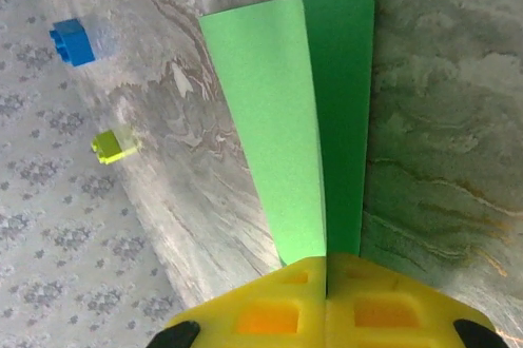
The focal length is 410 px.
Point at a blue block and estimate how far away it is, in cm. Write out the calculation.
Position in the image: (69, 34)
Endpoints: (62, 21), (81, 64)
Span in pixels = √((81 − 62)² + (64 − 21)²) = 47 px
Real span ≈ 4.2 cm
Depth = focal length × real span / span in pixels = 410 × 4.2 / 47 = 36.6 cm
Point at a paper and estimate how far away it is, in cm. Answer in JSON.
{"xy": [291, 56], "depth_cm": 10.6}
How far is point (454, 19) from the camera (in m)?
0.07
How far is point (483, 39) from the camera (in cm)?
6.7
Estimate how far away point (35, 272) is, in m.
0.60
